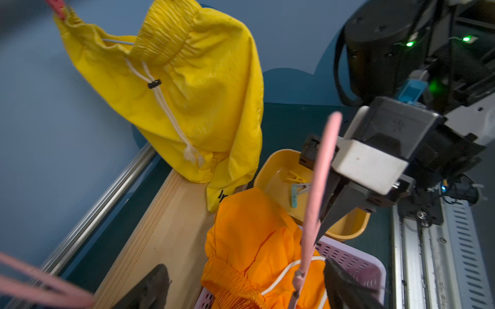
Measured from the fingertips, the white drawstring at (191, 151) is 34 centimeters away.
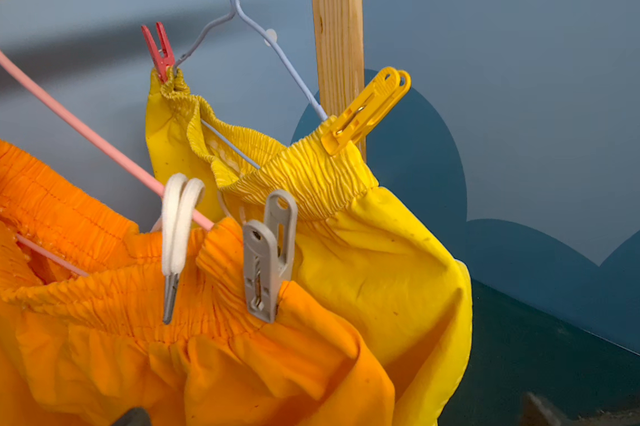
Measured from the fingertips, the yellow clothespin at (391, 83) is 14 centimeters away.
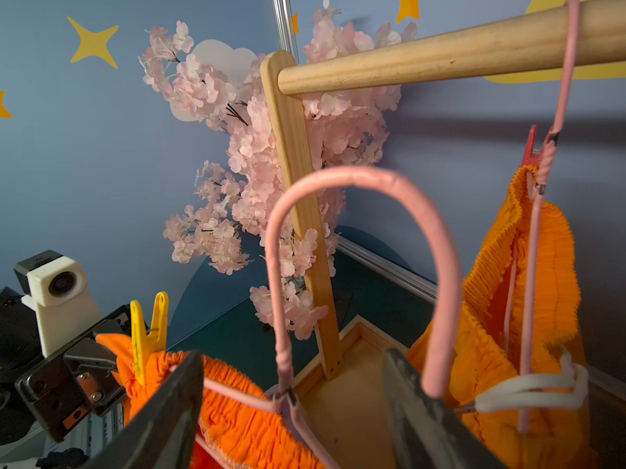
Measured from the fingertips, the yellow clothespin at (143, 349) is 17 centimeters away.
